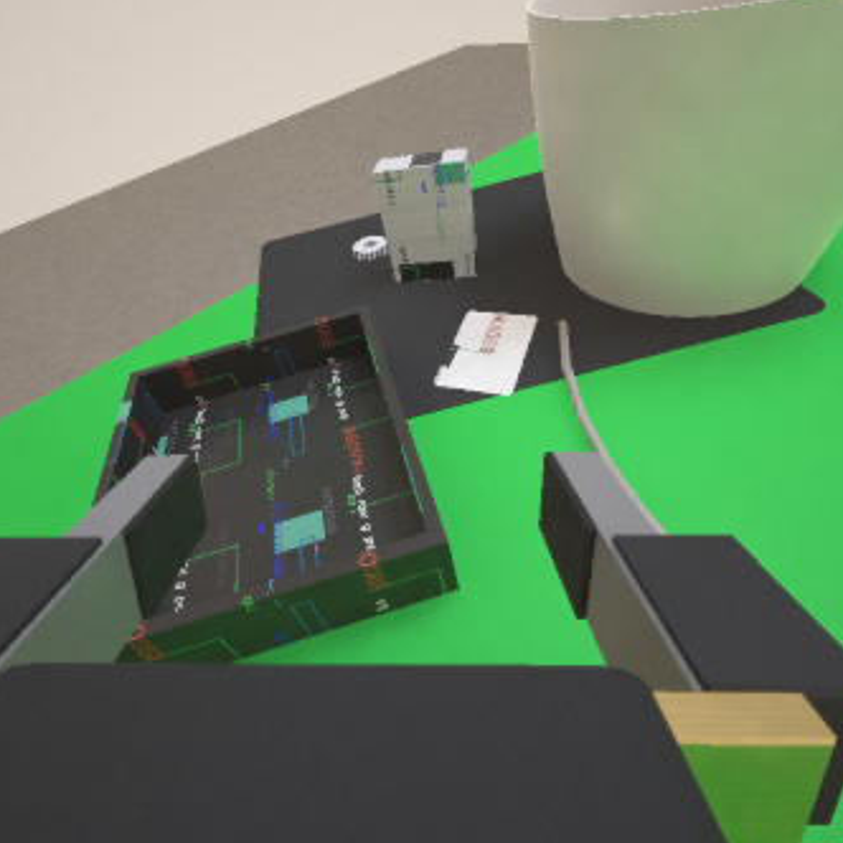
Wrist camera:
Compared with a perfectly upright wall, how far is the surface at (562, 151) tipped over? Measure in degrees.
7°
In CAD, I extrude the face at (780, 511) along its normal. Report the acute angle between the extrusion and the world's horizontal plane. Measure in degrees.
90°
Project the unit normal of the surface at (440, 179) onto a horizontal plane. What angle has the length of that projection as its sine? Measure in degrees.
89°
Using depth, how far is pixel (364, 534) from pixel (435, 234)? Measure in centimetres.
25.7 cm
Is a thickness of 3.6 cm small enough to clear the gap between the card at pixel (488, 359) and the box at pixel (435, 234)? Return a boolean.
True
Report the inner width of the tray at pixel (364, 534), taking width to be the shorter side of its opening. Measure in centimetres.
15.6 cm
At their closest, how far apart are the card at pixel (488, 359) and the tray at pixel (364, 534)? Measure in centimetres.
2.8 cm
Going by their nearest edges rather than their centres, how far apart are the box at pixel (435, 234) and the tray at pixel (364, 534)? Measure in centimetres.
9.7 cm
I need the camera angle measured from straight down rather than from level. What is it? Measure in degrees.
44°
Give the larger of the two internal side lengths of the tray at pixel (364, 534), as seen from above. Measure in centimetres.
18.0 cm
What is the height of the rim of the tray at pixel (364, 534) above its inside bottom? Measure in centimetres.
3.6 cm
